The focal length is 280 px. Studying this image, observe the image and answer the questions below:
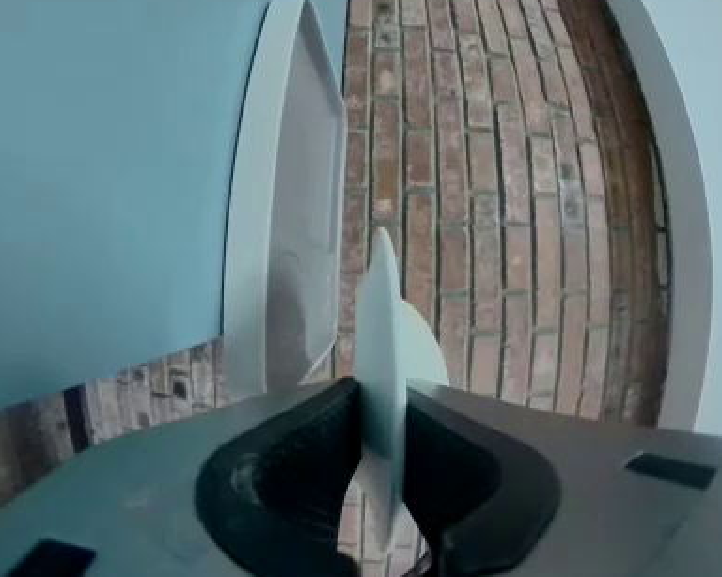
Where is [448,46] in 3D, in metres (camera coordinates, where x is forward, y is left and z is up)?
(0.447, -0.187, 0.499)

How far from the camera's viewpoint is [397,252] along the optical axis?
0.488 metres

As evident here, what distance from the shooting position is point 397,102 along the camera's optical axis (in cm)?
46.7

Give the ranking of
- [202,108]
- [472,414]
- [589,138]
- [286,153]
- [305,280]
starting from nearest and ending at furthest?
1. [472,414]
2. [202,108]
3. [286,153]
4. [305,280]
5. [589,138]

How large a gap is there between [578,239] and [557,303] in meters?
0.130

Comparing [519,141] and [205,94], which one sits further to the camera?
[519,141]

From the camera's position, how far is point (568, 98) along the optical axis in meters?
0.436

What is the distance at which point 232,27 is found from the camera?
0.126 metres

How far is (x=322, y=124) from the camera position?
30.5cm

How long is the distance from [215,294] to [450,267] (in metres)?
0.407

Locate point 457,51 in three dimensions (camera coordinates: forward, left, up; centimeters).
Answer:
(44.7, -20.5, 48.4)

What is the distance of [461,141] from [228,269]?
0.481 metres

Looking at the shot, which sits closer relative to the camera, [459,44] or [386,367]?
[386,367]

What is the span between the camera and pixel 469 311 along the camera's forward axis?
19.14 inches

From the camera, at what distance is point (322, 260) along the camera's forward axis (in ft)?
1.131

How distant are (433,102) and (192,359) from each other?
0.702 m

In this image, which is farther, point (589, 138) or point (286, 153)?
point (589, 138)

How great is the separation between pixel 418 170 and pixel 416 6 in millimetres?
414

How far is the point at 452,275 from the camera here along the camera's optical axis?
19.06 inches

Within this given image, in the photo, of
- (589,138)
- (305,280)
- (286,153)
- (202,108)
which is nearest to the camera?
(202,108)

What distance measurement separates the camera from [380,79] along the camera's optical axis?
46.5cm

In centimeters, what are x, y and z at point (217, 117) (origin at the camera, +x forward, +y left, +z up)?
(13.6, 8.5, 9.8)
